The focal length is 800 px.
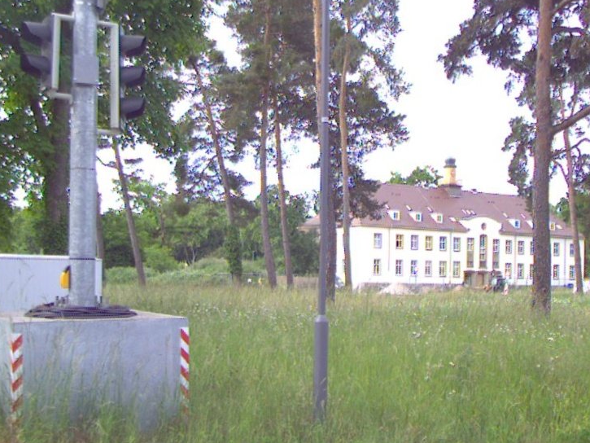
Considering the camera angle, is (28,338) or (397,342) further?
(397,342)

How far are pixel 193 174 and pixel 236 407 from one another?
5725 cm

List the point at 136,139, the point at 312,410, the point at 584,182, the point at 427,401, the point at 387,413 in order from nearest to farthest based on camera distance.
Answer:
the point at 312,410 < the point at 387,413 < the point at 427,401 < the point at 584,182 < the point at 136,139

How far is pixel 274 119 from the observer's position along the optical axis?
54673 millimetres

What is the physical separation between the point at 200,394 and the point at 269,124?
5220 cm

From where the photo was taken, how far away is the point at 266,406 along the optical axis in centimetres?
642

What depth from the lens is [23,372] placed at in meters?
5.69

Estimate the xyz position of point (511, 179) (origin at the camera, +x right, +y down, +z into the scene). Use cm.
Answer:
(1848, -338, 7007)

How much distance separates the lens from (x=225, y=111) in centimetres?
4651

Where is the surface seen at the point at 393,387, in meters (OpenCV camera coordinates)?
(0.86, 1.41, 7.08)

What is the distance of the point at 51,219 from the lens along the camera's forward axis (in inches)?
728

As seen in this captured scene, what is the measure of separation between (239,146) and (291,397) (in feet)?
161

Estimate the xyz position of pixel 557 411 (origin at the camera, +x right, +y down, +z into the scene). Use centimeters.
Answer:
(226, 158, 695)

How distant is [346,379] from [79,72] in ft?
11.1

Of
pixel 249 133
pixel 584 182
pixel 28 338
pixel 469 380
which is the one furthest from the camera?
pixel 249 133

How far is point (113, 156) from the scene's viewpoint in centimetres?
4774

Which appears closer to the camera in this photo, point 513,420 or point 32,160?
point 513,420

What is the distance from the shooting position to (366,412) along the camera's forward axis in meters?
6.77

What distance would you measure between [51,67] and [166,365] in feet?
8.30

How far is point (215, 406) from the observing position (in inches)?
262

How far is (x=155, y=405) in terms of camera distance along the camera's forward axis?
6059mm

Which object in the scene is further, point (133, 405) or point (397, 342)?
point (397, 342)

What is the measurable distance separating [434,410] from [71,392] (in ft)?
9.73
